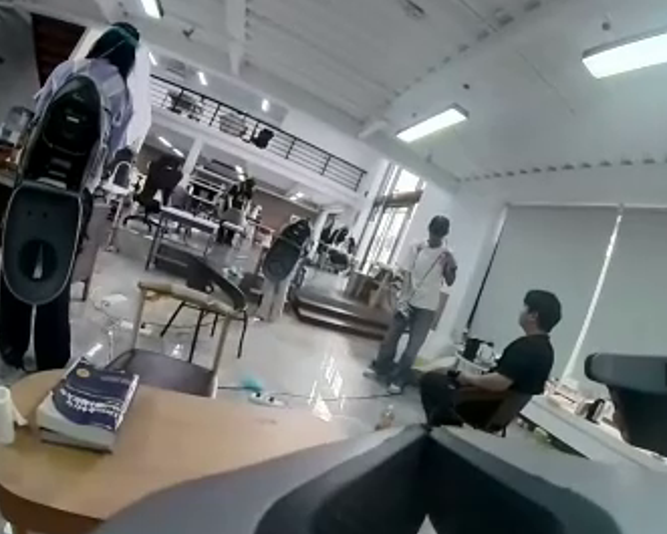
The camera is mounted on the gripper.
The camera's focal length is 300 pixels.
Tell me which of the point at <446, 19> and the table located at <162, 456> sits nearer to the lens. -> the table located at <162, 456>
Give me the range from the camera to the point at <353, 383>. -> 260.1 centimeters
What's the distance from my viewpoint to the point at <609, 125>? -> 181.7 centimeters
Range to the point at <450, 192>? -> 484.3 centimeters
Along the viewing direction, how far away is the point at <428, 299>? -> 269.3 centimeters
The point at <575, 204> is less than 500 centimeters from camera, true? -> yes
